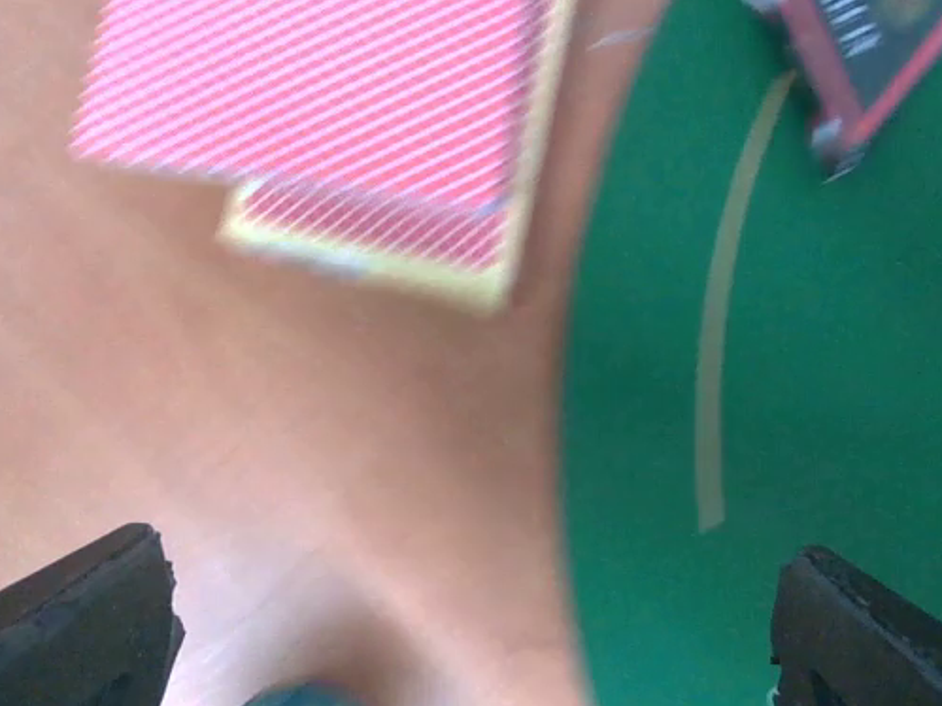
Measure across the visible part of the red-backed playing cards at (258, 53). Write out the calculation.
Actual span ≈ 9.8 cm
Endpoints: (102, 18), (548, 119)
Apparent span = sqrt((548 - 102)^2 + (119 - 18)^2) = 457 px
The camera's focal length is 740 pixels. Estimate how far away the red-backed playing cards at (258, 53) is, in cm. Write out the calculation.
Distance = focal length * actual span / apparent span = 740 * 9.8 / 457 = 15.9 cm
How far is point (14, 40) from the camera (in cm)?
18.7
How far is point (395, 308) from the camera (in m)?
0.181
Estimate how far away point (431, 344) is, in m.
0.180
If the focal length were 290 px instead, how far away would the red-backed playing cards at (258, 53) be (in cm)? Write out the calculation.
Distance = focal length * actual span / apparent span = 290 * 9.8 / 457 = 6.2 cm
